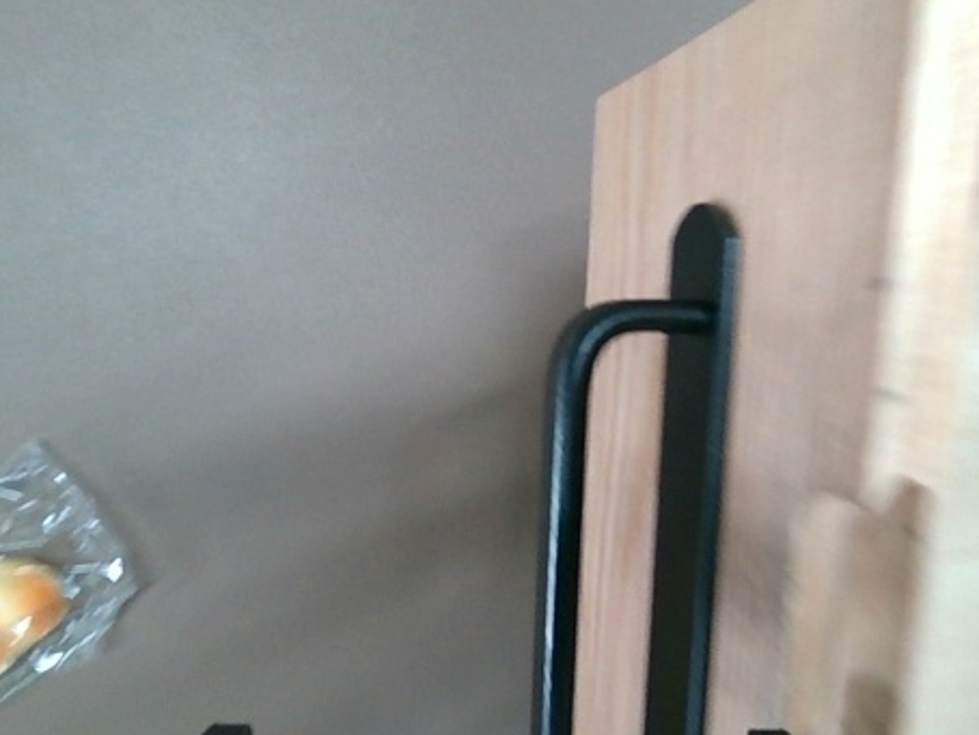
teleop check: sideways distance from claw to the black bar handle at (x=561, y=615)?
1.3 cm right
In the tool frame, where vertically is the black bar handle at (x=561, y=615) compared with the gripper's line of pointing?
1.8 cm up
